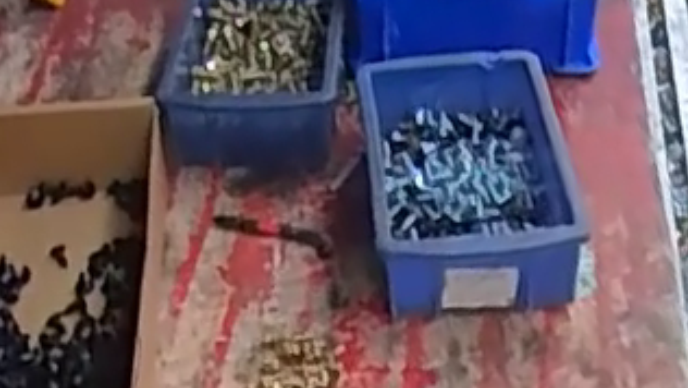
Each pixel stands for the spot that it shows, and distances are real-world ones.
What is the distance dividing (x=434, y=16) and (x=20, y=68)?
0.268m

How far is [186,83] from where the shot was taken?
2.261ft

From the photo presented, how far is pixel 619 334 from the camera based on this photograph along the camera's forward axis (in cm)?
57.5

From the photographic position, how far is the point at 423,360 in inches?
22.45

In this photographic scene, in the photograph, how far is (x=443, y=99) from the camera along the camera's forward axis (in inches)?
25.94

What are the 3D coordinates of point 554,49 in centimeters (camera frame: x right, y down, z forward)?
(11.9, -8.2, 70.5)

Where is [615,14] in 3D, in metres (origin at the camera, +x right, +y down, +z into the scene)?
(0.168, -0.112, 0.773)

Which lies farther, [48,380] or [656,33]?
[656,33]

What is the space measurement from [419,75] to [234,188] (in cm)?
11.7

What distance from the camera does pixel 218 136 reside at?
66.7 centimetres

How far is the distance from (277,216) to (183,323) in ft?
0.271

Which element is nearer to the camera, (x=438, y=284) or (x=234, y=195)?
(x=438, y=284)

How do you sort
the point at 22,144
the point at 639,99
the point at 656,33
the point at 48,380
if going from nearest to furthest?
the point at 48,380, the point at 22,144, the point at 639,99, the point at 656,33

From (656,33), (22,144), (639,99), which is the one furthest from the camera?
(656,33)

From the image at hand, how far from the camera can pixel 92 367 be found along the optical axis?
0.567 m

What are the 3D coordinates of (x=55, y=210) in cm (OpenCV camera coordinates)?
(-15.4, 0.9, 64.8)

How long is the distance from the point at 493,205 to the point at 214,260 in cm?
14.2

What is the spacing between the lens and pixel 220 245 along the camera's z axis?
2.078ft

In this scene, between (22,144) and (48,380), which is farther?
(22,144)

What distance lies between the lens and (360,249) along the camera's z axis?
0.630 metres

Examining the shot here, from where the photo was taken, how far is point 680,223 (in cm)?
66.7

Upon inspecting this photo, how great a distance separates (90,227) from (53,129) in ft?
0.180

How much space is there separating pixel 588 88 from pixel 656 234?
120 millimetres
